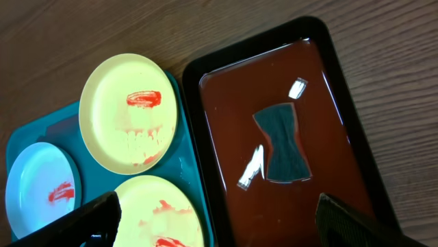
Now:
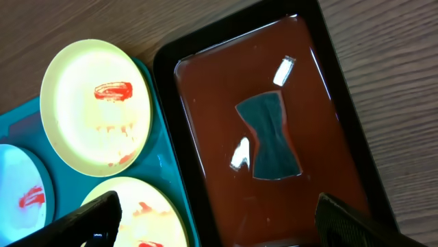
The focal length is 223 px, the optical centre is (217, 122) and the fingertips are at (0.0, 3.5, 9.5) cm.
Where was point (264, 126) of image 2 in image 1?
[278, 133]
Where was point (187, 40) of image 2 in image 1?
[212, 57]
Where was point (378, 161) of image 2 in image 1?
[382, 170]
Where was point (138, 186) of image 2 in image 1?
[159, 184]
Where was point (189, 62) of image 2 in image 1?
[213, 75]
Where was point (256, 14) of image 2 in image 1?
[274, 37]
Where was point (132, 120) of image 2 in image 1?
[158, 125]
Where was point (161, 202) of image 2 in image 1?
[180, 200]
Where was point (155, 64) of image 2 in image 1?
[184, 76]
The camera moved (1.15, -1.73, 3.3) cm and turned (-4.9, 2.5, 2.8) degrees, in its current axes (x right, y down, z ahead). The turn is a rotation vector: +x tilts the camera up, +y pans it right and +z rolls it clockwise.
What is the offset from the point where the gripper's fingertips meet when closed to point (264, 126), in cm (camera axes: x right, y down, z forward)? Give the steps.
Same point in image 1: (278, 133)
Lens distortion: small
With the camera's turn undone = (278, 133) rotated by (4.9, -2.5, -2.8) degrees = (268, 111)
Disparity in y = 111 − 126 = -15 px
Pixels from centre = 111 − 122 = -11 px
Depth = (focal length × move down − pixels from centre × move ahead) ÷ disparity = (223 × (-1.73) − (-11) × 3.3) ÷ (-15) = (-385.79 − (-36.3)) ÷ (-15) = -349.49 ÷ (-15) = 23.3 cm
Right of the camera = (x − centre x) × depth ÷ focal length = (264 − 217) × 23.3 ÷ 223 = 4.9 cm
Down from the camera = (y − centre y) × depth ÷ focal length = (126 − 122) × 23.3 ÷ 223 = 0.4 cm
Offset = (right, down, depth) − fingertips = (4.9, 0.4, 23.3) − (0.0, 3.5, 9.5) = (4.9, -3.1, 13.8) cm
Would closing now pinch that exact spot? no
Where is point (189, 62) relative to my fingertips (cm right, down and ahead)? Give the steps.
Same point in image 1: (213, 75)
Lens distortion: small, but the point shifts too little to triangulate reliably
Estimated depth ≈ 28.6 cm
Right of the camera = (x − centre x) × depth ÷ focal length = (189 − 217) × 28.6 ÷ 223 = -3.6 cm
Down from the camera = (y − centre y) × depth ÷ focal length = (62 − 122) × 28.6 ÷ 223 = -7.7 cm
Offset = (right, down, depth) − fingertips = (-3.6, -7.7, 28.6) − (0.0, 3.5, 9.5) = (-3.6, -11.2, 19.1) cm
Would closing now pinch that exact spot? no
